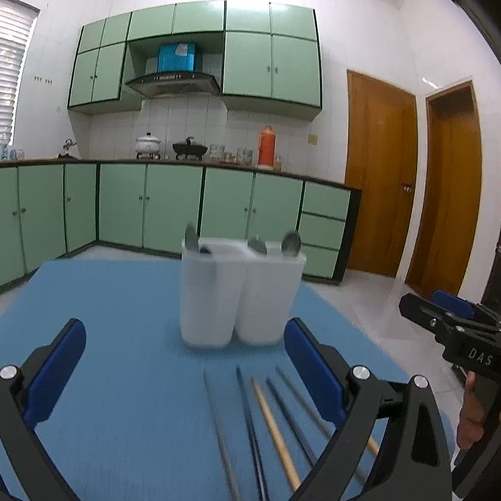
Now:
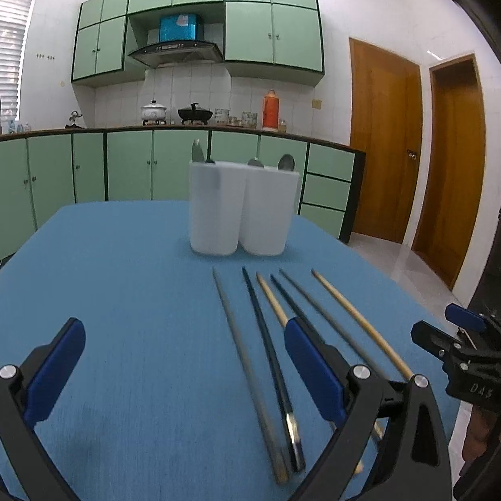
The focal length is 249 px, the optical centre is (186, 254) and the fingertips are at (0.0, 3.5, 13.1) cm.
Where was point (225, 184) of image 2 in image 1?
[222, 279]
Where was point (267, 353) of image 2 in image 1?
[256, 477]
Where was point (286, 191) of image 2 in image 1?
[288, 280]
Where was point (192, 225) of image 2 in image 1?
[182, 315]
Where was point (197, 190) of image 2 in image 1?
[191, 284]
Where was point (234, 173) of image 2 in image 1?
[233, 267]
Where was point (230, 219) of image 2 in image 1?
[225, 313]
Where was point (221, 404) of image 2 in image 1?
out of view
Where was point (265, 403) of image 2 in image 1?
out of view
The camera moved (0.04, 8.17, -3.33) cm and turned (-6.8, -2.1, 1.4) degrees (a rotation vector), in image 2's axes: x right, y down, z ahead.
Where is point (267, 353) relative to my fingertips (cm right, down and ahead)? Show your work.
Same point in image 1: (256, 477)
Lens distortion: too large to triangulate
Depth ≈ 18.2 cm
Right of the camera ≈ 6.5 cm
Down from the camera ≈ 8.0 cm
From the fingertips = (right, down, depth) - fingertips = (6.5, 8.0, 18.2) - (0.0, 3.5, 13.1) = (6.5, 4.5, 5.1) cm
Would the fingertips close on that exact spot? no
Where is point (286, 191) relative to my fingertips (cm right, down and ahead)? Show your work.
Same point in image 1: (288, 280)
Lens distortion: too large to triangulate
Depth ≈ 30.9 cm
Right of the camera ≈ 13.5 cm
Down from the camera ≈ -8.4 cm
From the fingertips = (right, down, depth) - fingertips = (13.5, -8.4, 30.9) - (0.0, 3.5, 13.1) = (13.5, -11.9, 17.8) cm
Would the fingertips close on that exact spot? no
